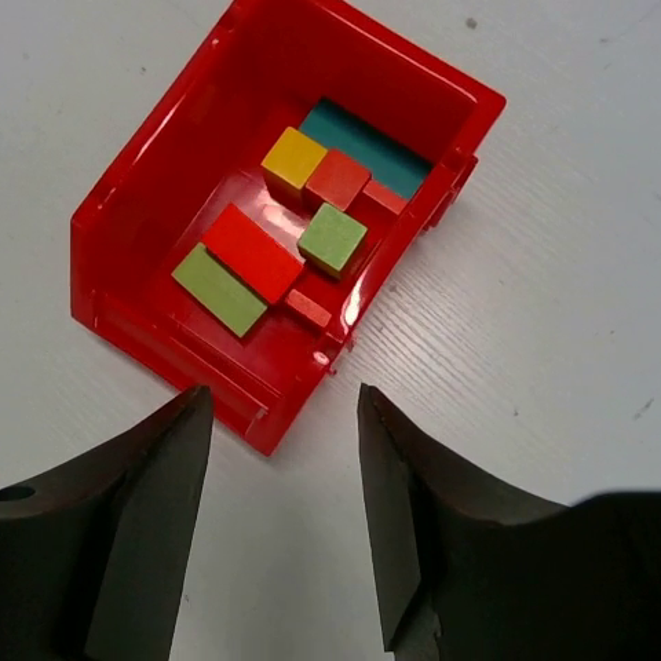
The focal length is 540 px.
Which is safer from a crop that removes the bottom part of the photo, the teal bar seen at (369, 149) or the green bar seen at (219, 289)?
the teal bar
Would pushing the red bar seen at (254, 254) to the right, as seen from the camera, move it toward the teal bar seen at (369, 149)?
yes
Which way do you tap the teal bar seen at (369, 149), left or right in this view, to close the gap between it and the green bar seen at (219, 289)?
left
